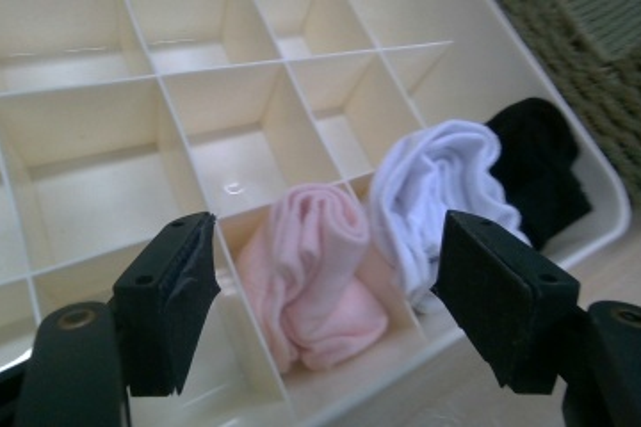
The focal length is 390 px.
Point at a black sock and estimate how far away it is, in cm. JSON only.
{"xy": [540, 161], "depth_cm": 17.1}
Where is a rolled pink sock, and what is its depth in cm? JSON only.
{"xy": [314, 274], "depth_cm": 13.0}
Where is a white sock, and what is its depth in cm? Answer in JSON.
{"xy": [437, 187], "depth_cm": 15.6}
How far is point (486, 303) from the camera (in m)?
0.079
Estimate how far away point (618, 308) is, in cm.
6.5
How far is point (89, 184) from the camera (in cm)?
17.2
